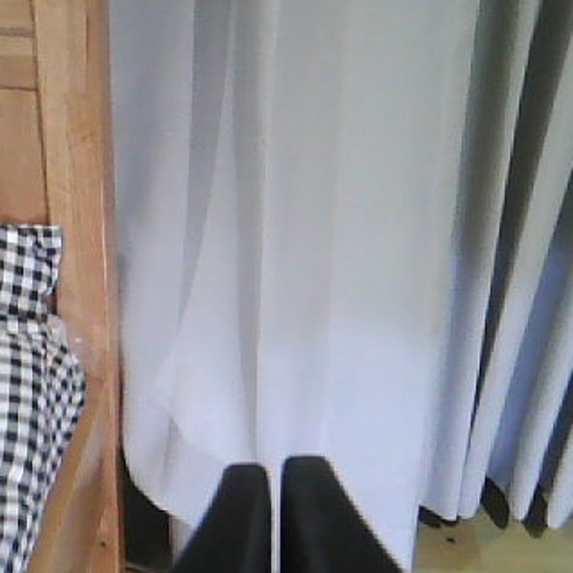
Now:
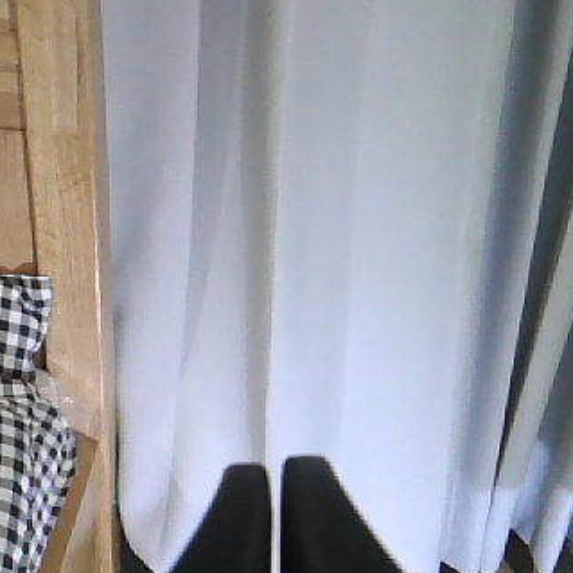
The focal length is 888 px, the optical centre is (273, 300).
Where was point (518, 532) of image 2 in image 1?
[493, 479]
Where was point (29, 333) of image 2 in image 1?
[42, 278]
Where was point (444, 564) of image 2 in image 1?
[423, 508]
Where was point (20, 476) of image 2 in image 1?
[37, 396]
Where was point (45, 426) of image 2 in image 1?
[57, 360]
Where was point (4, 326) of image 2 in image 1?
[19, 271]
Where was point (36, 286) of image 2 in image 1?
[48, 235]
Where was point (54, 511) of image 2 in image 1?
[66, 435]
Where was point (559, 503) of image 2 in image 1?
[531, 450]
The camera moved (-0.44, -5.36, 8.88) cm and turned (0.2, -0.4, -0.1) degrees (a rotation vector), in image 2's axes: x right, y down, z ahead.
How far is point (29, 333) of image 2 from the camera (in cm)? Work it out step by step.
Same point in image 1: (42, 278)
Lens distortion: small
Corrected for the turn = (42, 278) rotated by (-0.2, 0.4, 0.1) degrees = (49, 281)
Parallax in y = 281 − 333 = -52 px
Pixels from centre = 281 − 300 = -19 px
Depth = (focal length × move down − pixels from centre × move ahead) ÷ parallax = (888 × (-5.36) − (-19) × 8.88) ÷ (-52) = (-4759.68 − (-168.72)) ÷ (-52) = -4590.96 ÷ (-52) = 88.3 cm
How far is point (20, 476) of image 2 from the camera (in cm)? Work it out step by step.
Same point in image 1: (37, 396)
Lens distortion: small
Corrected for the turn = (37, 396) rotated by (-0.2, 0.4, 0.1) degrees = (43, 399)
Parallax in y = 399 − 476 = -77 px
Pixels from centre = 399 − 300 = 99 px
Depth = (focal length × move down − pixels from centre × move ahead) ÷ parallax = (888 × (-5.36) − 99 × 8.88) ÷ (-77) = (-4759.68 − 879.12) ÷ (-77) = -5638.8 ÷ (-77) = 73.2 cm
